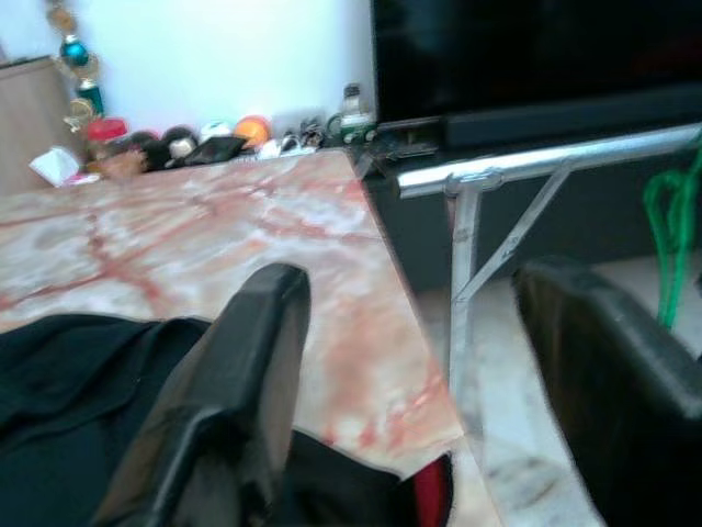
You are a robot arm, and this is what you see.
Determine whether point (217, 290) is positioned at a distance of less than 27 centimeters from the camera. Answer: No.
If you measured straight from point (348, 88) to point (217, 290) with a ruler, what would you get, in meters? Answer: 1.051 meters.
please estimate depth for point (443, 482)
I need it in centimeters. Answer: 21.4 centimeters.
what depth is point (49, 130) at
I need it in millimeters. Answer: 1090 millimeters.
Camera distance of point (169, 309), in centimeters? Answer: 40.4 centimeters.
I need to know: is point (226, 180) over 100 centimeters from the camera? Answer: No.
